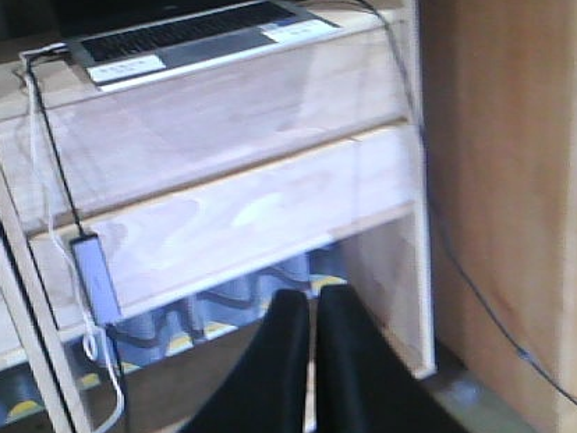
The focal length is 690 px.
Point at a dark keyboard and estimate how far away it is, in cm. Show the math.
Location: (110, 46)
Endpoints: (87, 51), (285, 9)
Apparent size = √((285 - 87)² + (51 - 9)²) = 202 px
Physical size ≈ 27.5 cm
Depth = focal length · physical size / apparent size = 690 · 27.5 / 202 = 93.9 cm
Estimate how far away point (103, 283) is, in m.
0.876
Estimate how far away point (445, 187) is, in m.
1.253
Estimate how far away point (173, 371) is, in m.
1.325
